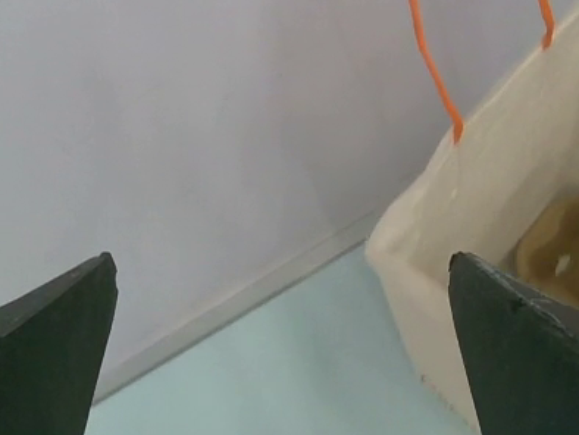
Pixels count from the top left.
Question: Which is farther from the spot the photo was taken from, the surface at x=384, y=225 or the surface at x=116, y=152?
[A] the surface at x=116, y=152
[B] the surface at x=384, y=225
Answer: [A] the surface at x=116, y=152

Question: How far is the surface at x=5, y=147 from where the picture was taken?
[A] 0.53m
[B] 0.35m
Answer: [B] 0.35m

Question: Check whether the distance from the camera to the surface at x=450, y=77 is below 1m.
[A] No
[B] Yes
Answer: [B] Yes

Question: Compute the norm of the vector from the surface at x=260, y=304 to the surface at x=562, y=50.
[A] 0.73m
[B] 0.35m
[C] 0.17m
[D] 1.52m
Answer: [B] 0.35m

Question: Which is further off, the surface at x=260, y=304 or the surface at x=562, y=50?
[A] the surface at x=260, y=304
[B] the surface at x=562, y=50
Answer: [A] the surface at x=260, y=304

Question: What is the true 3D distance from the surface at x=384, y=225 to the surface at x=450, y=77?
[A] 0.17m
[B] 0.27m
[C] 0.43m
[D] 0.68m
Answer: [B] 0.27m

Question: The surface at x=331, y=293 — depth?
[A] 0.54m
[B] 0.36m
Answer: [A] 0.54m

